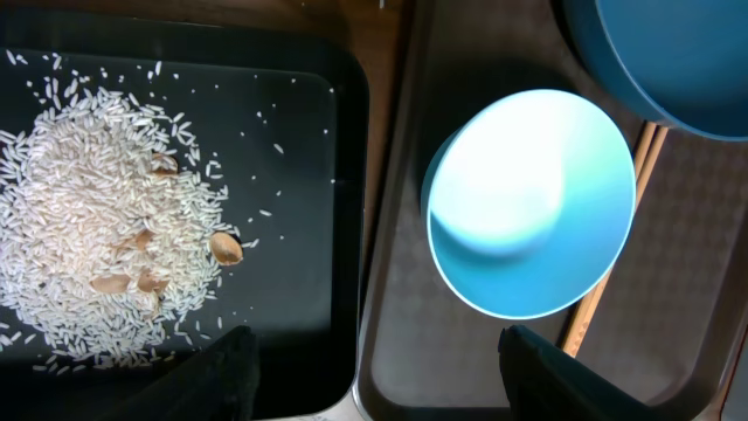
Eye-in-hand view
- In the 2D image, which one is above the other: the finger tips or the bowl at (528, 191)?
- The bowl at (528, 191) appears above the finger tips in the 2D image.
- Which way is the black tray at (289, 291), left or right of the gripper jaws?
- The black tray at (289, 291)? left.
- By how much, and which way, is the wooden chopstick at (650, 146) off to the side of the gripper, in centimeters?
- Just about 18.5 centimeters right.
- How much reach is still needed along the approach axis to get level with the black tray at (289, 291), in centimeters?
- 10.8 centimeters ahead.
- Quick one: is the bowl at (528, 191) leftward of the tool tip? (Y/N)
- N
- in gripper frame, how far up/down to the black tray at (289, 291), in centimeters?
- It's 6.8 centimeters down.
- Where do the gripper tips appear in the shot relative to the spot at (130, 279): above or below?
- In the shot, the gripper tips are below the spot at (130, 279).
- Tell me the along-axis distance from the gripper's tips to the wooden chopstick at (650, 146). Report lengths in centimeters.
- 17.7 centimeters more.
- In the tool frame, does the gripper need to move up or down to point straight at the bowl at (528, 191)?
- Shift down.
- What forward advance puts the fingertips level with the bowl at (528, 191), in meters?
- 0.150 meters forward.
